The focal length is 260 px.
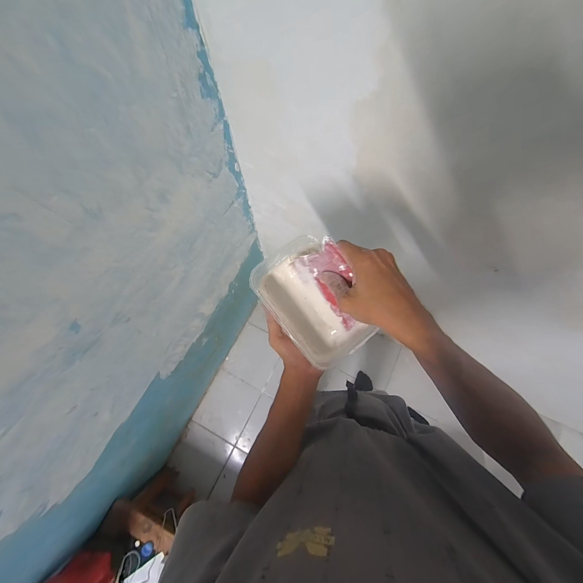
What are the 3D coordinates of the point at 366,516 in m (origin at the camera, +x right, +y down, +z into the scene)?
(0.078, 0.236, 0.269)

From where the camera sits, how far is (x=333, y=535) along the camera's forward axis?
0.812ft

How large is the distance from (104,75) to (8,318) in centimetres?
33.8

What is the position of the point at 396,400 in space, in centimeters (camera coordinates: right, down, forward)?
(25.6, 26.6, 62.5)

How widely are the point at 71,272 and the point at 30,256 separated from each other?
6.4 centimetres

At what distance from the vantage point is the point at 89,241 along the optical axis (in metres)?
0.397

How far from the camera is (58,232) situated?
1.136ft

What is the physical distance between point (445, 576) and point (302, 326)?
274 millimetres

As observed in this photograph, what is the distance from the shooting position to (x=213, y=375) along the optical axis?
1.492 metres

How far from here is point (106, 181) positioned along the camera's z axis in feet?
1.237

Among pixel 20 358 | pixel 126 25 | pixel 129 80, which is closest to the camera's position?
pixel 126 25

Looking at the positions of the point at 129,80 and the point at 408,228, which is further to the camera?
the point at 408,228

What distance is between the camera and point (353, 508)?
0.940ft

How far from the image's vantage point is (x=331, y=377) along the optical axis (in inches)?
59.40

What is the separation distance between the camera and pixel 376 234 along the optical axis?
64.5cm

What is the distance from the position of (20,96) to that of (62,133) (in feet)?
0.157

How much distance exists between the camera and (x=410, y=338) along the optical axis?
265 millimetres

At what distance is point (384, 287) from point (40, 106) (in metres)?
0.406

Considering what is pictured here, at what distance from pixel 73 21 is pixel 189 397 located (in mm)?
1264

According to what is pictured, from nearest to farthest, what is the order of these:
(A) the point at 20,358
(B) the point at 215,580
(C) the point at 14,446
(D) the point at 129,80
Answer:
(B) the point at 215,580 < (D) the point at 129,80 < (A) the point at 20,358 < (C) the point at 14,446

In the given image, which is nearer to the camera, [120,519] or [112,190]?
[112,190]

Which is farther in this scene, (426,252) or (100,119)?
(426,252)

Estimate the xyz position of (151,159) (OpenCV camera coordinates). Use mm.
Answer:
(-233, -221, 430)
